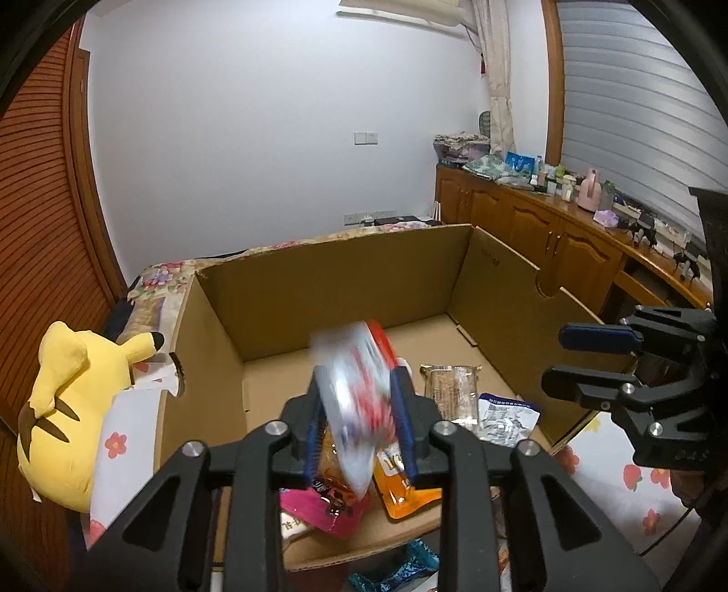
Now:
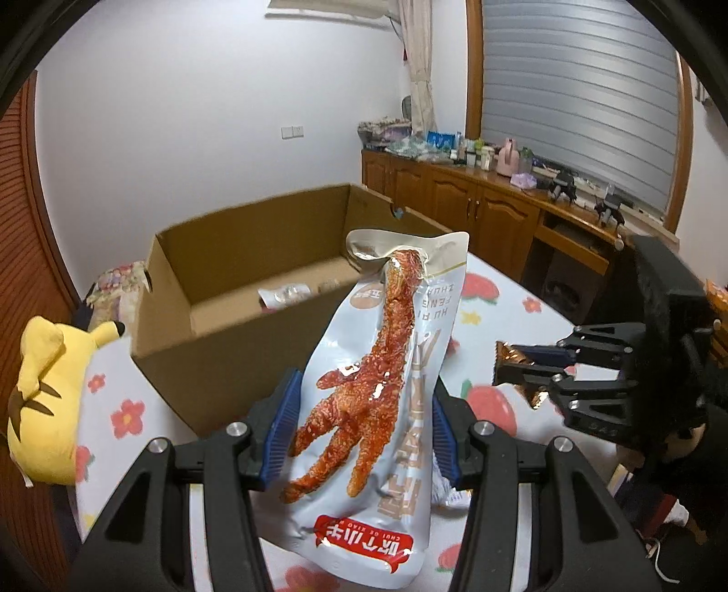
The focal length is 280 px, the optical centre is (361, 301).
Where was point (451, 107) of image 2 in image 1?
[531, 128]
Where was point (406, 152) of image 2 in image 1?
[486, 173]
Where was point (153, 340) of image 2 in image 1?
hidden
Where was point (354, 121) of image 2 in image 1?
[430, 133]
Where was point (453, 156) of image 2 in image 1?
[533, 182]
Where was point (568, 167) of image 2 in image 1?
[648, 207]
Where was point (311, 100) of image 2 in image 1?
[386, 107]
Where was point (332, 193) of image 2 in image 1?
[448, 237]
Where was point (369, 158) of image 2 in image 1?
[445, 174]
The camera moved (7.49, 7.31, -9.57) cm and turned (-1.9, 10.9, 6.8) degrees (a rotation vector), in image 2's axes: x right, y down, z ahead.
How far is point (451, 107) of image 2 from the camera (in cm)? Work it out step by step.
Same point in image 1: (531, 128)
Lens distortion: too large to triangulate
Depth ≈ 160.2 cm
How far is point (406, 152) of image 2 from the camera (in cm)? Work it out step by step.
Same point in image 1: (486, 173)
Lens distortion: too large to triangulate
Depth ≈ 168.9 cm
